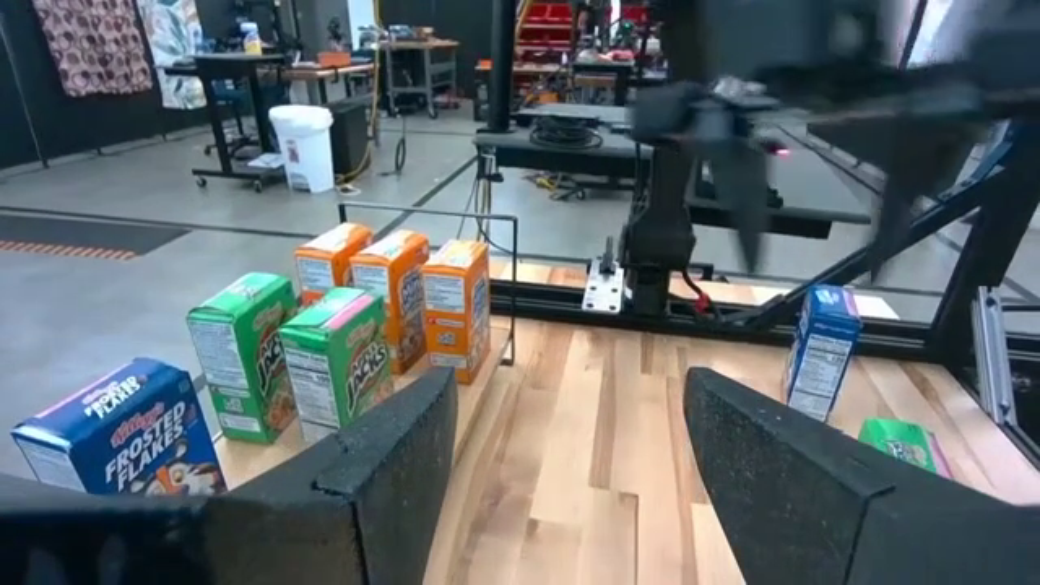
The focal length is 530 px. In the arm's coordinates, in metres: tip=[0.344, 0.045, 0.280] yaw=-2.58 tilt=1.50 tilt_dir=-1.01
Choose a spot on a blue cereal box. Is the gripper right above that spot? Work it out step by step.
Blue cereal box: pixel (117, 441)
Where the gripper would land: below the image
Offset right in the image ≈ -0.231 m
Offset up in the image ≈ 0.136 m
Image right, in the arm's axes = (cos(yaw), sin(yaw)) = (cos(-2.58), sin(-2.58)) = (-0.846, -0.533)
Image up, in the arm's axes = (-sin(yaw), cos(yaw)) = (0.533, -0.846)
Move = offset right * image right + offset up * image up = -0.231 * (-0.846, -0.533) + 0.136 * (0.533, -0.846) = (0.268, 0.008) m
Target = tip + move = (0.344, 0.045) + (0.268, 0.008) = (0.612, 0.053) m
Length of the move = sqrt(0.268^2 + 0.008^2) = 0.268 m
Lined up (within 0.02 m)? 0.268 >= 0.02, so no
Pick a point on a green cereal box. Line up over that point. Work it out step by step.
Green cereal box: pixel (236, 322)
Where the gripper would land: below the image
Offset right in the image ≈ -0.218 m
Offset up in the image ≈ 0.248 m
Image right, in the arm's axes = (cos(yaw), sin(yaw)) = (cos(-2.58), sin(-2.58)) = (-0.846, -0.533)
Image up, in the arm's axes = (-sin(yaw), cos(yaw)) = (0.533, -0.846)
Move = offset right * image right + offset up * image up = -0.218 * (-0.846, -0.533) + 0.248 * (0.533, -0.846) = (0.317, -0.094) m
Target = tip + move = (0.344, 0.045) + (0.317, -0.094) = (0.661, -0.049) m
Length of the move = sqrt(0.317^2 + (-0.094)^2) = 0.331 m
Lined up to begin with (within 0.02 m)? 0.331 >= 0.02, so no
